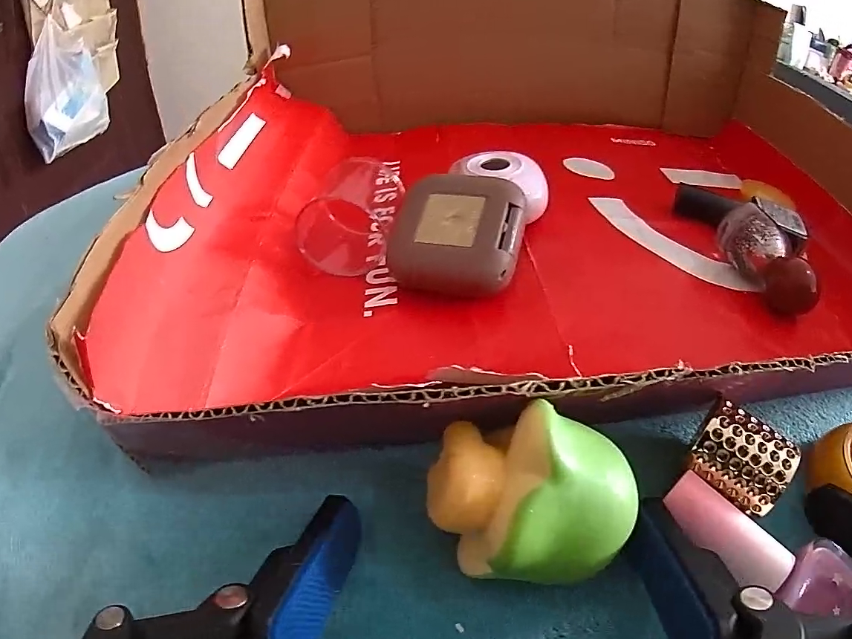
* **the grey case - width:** 48 millimetres
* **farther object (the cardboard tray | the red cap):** The red cap
